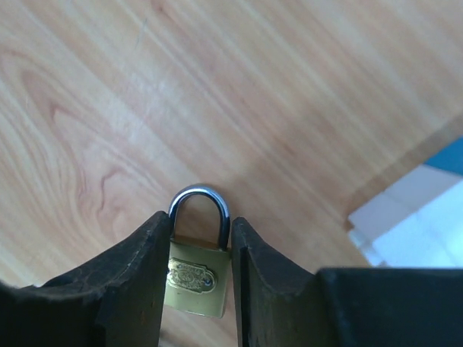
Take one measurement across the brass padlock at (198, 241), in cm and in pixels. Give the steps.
Real size ≈ 6.3 cm
Endpoints: (195, 313), (202, 185)
Size in the image = sqrt((202 - 195)^2 + (313 - 185)^2) = 128 px
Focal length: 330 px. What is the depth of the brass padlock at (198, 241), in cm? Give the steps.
Depth = focal length * real size / size in the image = 330 * 6.3 / 128 = 16.2 cm
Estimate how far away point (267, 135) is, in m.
0.146
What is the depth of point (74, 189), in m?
0.162
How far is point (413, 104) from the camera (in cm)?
13.6
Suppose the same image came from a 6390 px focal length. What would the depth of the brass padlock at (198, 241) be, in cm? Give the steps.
Depth = focal length * real size / size in the image = 6390 * 6.3 / 128 = 314.5 cm
